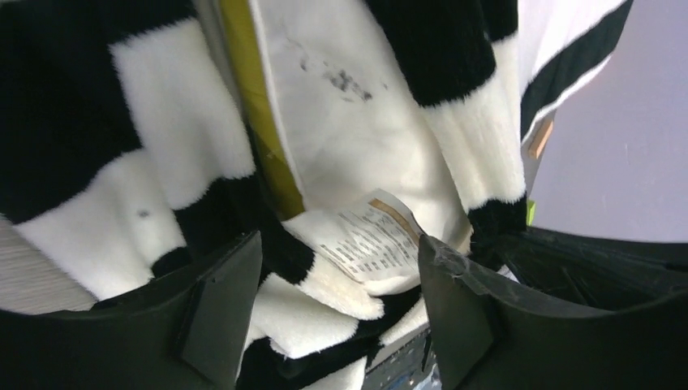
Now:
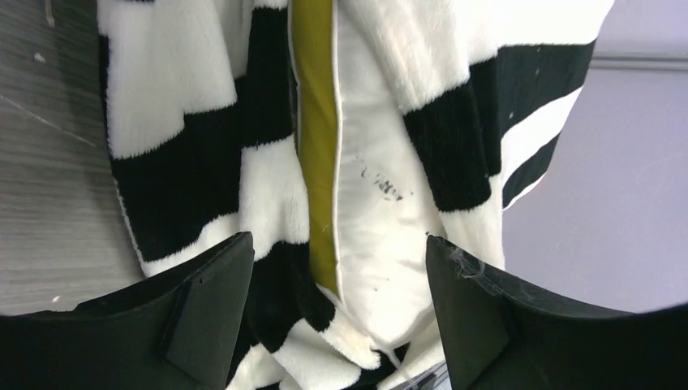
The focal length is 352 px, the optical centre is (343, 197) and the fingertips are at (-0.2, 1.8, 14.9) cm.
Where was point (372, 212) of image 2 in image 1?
[330, 122]
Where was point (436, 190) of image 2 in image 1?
[409, 74]
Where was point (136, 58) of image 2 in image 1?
out of view
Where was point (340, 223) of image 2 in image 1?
[293, 145]
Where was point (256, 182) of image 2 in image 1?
[148, 95]
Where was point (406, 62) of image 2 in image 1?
out of view
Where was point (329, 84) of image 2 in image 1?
out of view
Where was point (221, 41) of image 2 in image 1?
out of view
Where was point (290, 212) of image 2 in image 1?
[216, 136]
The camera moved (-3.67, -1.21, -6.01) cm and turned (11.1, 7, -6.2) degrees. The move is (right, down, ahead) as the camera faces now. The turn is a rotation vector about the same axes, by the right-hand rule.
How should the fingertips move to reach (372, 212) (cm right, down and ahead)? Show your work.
In image 1: (330, 122)
Lens distortion: small
Without the rotation = (330, 122) rotated by (-11.1, -7, 6.2) degrees = (292, 188)
Shift in x = 292 − 372 = -80 px
Pixels from centre = 292 − 343 = -51 px
Depth = (focal length × move right − pixels from centre × move ahead) / shift = (352 × (-3.67) − (-51) × (-6.01)) / (-80) = (-1291.84 − 306.51) / (-80) = -1598.35 / (-80) = 20.0 cm
Right of the camera = (x − centre x) × depth / focal length = (372 − 343) × 20.0 / 352 = 1.6 cm
Down from the camera = (y − centre y) × depth / focal length = (212 − 197) × 20.0 / 352 = 0.9 cm
From the fingertips = (right, down, depth) − fingertips = (1.6, 0.9, 20.0) − (-0.2, 1.8, 14.9) = (1.8, -0.9, 5.1) cm
Between the fingers? no
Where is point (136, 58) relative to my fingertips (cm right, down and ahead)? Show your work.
In image 1: out of view, so can't triangulate
Depth ≈ 14.3 cm
Right of the camera = (x − centre x) × depth / focal length = (136 − 343) × 14.3 / 352 = -8.4 cm
Down from the camera = (y − centre y) × depth / focal length = (58 − 197) × 14.3 / 352 = -5.6 cm
From the fingertips = (right, down, depth) − fingertips = (-8.4, -5.6, 14.3) − (-0.2, 1.8, 14.9) = (-8.2, -7.4, -0.6) cm
Between the fingers? no
